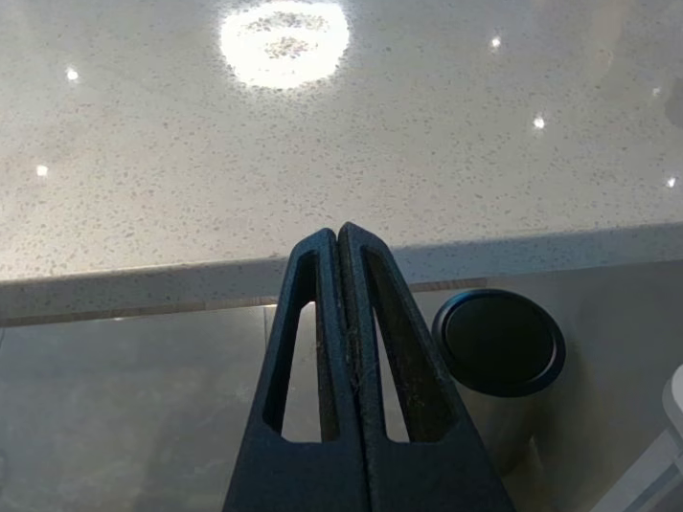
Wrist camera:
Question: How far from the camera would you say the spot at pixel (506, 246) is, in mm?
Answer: That's 388 mm.

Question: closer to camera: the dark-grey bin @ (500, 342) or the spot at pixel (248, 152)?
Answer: The spot at pixel (248, 152) is closer.

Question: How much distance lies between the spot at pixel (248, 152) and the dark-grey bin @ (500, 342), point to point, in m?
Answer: Best guess: 0.637 m.

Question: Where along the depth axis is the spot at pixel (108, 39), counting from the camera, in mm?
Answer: Depth: 546 mm.

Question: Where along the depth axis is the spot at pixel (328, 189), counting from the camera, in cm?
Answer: That's 41.0 cm.

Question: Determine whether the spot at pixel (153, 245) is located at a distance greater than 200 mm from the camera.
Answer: Yes

